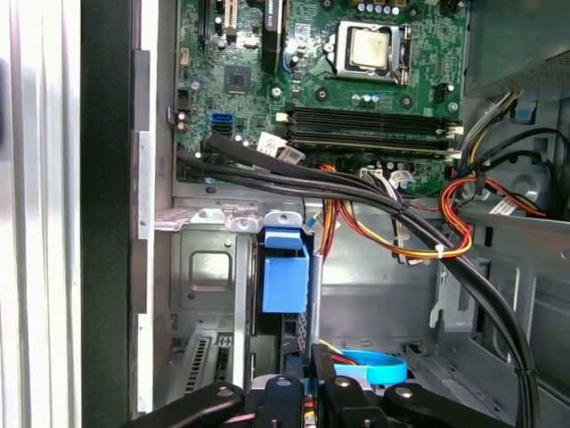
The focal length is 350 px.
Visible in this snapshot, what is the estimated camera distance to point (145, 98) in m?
0.14

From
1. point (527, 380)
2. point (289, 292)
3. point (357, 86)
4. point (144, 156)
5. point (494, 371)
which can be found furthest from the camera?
point (357, 86)

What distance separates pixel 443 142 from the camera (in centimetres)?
30.0

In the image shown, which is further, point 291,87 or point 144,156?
point 291,87

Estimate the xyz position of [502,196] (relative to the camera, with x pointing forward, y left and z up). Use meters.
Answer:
(0.295, -0.184, 0.018)

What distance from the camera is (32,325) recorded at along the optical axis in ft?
1.00

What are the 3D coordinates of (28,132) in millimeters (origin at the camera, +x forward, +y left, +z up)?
(292, 216, 72)

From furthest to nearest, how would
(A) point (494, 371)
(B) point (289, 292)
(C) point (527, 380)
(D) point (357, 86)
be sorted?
1. (D) point (357, 86)
2. (A) point (494, 371)
3. (C) point (527, 380)
4. (B) point (289, 292)

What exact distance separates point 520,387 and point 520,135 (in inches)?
7.92

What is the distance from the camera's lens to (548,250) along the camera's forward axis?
21.6 centimetres

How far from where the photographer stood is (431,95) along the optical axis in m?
0.31

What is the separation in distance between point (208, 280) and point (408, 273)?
0.621 ft

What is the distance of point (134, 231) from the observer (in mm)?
144

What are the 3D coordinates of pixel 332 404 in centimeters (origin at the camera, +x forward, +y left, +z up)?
(9.7, -1.3, -5.2)

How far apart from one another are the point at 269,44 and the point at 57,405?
13.72 inches

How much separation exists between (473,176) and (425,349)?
17.2 cm

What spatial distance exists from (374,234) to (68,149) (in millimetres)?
262

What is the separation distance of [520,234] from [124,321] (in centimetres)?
24.9

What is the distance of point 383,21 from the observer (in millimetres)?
297

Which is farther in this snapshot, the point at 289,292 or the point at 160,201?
the point at 160,201

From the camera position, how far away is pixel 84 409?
143 mm

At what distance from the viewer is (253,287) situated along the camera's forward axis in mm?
170

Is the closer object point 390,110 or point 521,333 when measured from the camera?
point 521,333
